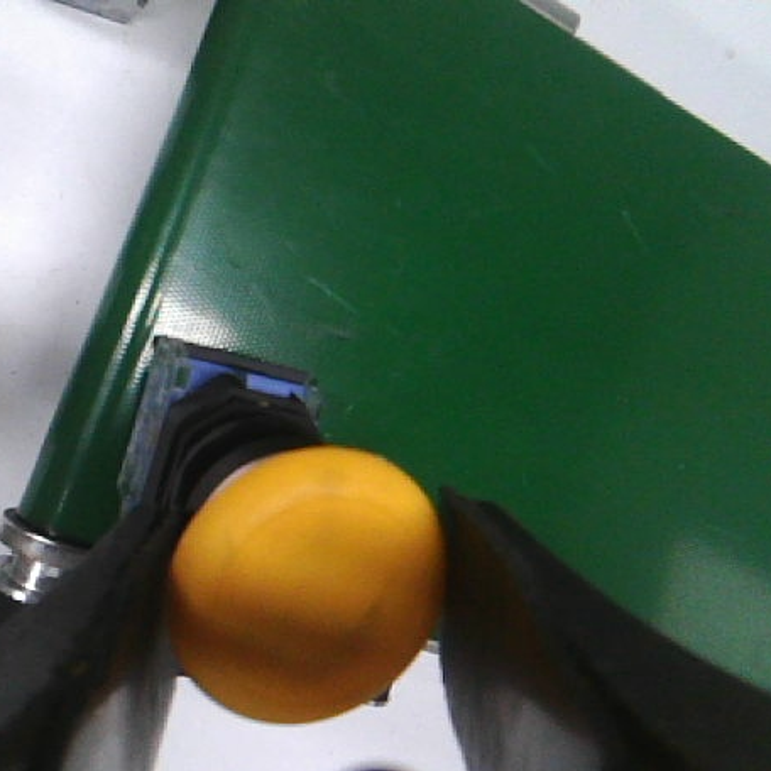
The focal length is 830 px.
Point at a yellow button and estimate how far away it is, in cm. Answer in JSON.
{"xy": [308, 570], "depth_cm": 10.7}
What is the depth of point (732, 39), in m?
0.307
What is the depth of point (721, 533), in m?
0.235
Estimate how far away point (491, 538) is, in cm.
10.5
